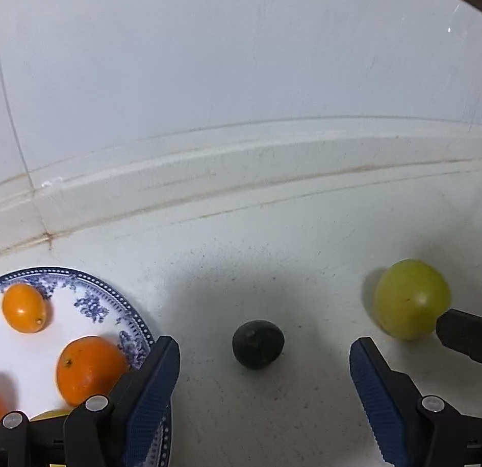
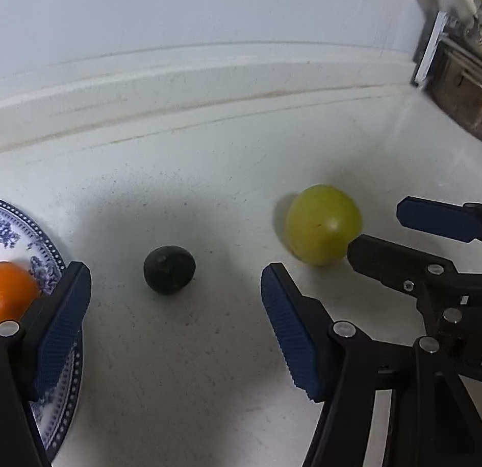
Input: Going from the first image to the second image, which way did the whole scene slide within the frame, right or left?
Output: left
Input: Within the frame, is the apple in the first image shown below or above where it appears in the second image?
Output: below
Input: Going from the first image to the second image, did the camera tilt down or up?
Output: down
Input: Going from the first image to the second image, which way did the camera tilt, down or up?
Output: down
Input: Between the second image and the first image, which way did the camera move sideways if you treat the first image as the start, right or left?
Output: right
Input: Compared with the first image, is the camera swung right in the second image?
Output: yes
